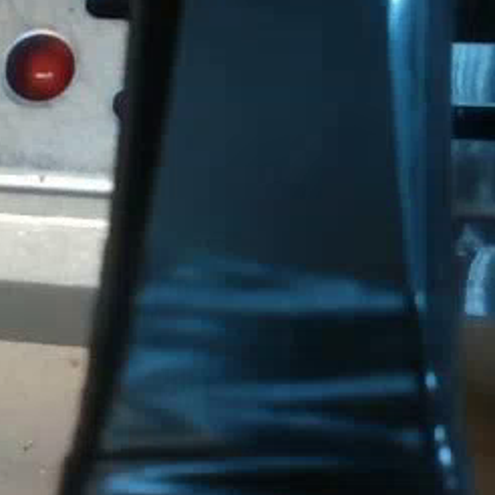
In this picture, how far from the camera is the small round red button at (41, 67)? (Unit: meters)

0.190 m

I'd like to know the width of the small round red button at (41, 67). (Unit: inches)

0.4 in

